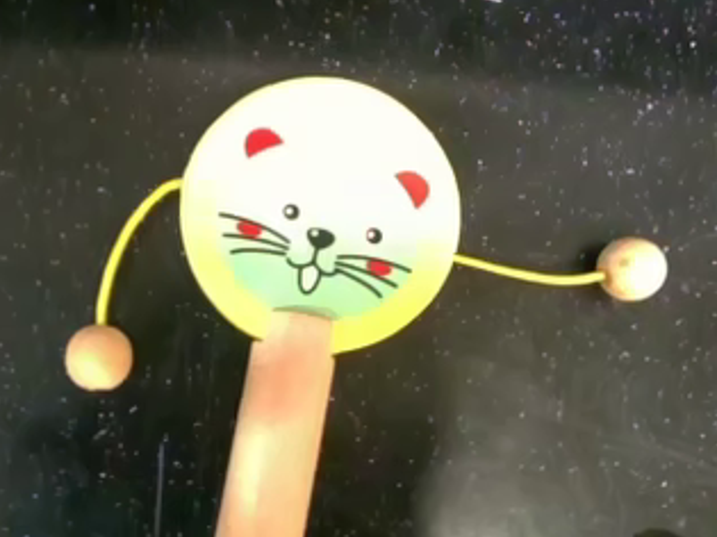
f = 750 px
- The point at 14,494 is how far from the camera?
A. 43.7 centimeters
B. 23.7 centimeters
C. 7.0 centimeters
D. 12.8 centimeters
- D
- the depth at the point at 561,431?
A. 3.8 centimeters
B. 14.9 centimeters
C. 7.5 centimeters
- B
- When you look at this picture and think about how far things are from the camera, which would you say is nearer, the point at 89,260 or the point at 649,303?
A. the point at 89,260
B. the point at 649,303
- A
- The point at 615,529 closer than 20 centimeters to the lens?
A. No
B. Yes
- B
- Where along the depth axis is the point at 640,515, counting from the camera?
A. 4.0 centimeters
B. 15.1 centimeters
C. 7.7 centimeters
- B
